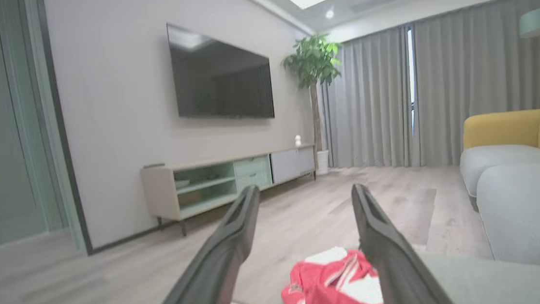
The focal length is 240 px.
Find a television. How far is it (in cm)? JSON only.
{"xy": [220, 73], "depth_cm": 221.3}
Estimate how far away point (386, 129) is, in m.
3.725
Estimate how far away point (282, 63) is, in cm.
320.8
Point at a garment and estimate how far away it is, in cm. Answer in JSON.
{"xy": [333, 299], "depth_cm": 31.0}
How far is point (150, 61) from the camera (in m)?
1.801
